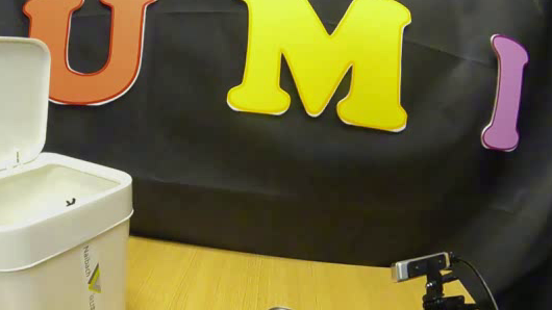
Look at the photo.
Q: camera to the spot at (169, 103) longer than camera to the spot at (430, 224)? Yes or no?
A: No.
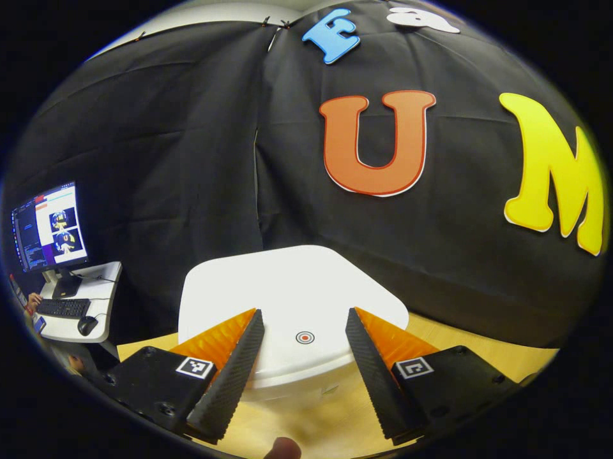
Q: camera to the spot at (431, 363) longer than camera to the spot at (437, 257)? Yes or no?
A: No.
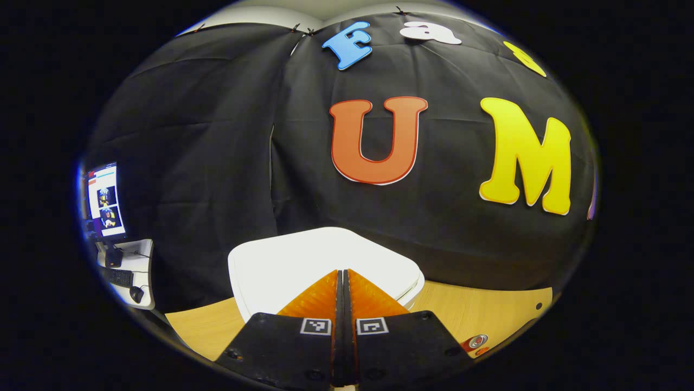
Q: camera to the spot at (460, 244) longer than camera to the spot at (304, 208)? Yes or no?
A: No.
